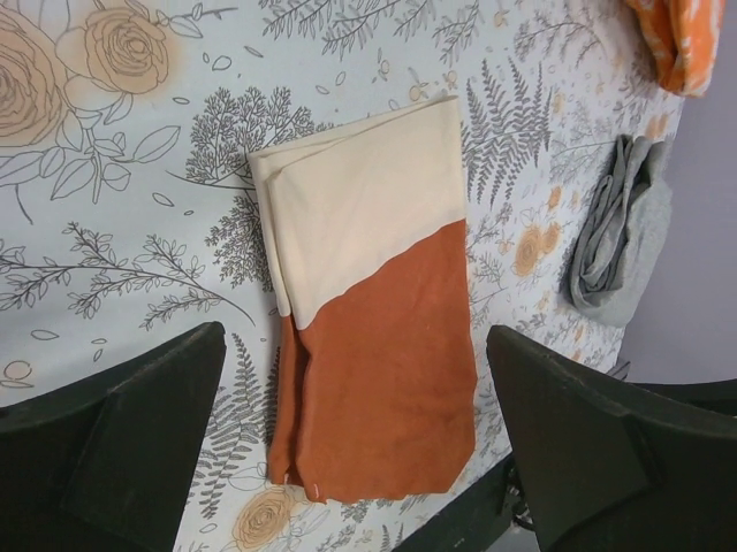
Say the depth of the spot at (731, 176).
[A] 599 millimetres
[B] 1124 millimetres
Answer:
A
Taking 50 millimetres as the threshold, is the spot at (136, 383) beyond it from the camera?
[A] No
[B] Yes
Answer:
B
What distance is the spot at (422, 482) from the camera at?
[A] 351 millimetres
[B] 753 millimetres
[C] 164 millimetres
Answer:
A
Assess if the spot at (449, 535) is at a larger distance from the camera than the spot at (458, 389).
[A] Yes
[B] No
Answer:
A
Tell me how far into the scene the spot at (583, 321) sits, measured from the camera.
[A] 541 millimetres
[B] 1042 millimetres
Answer:
A
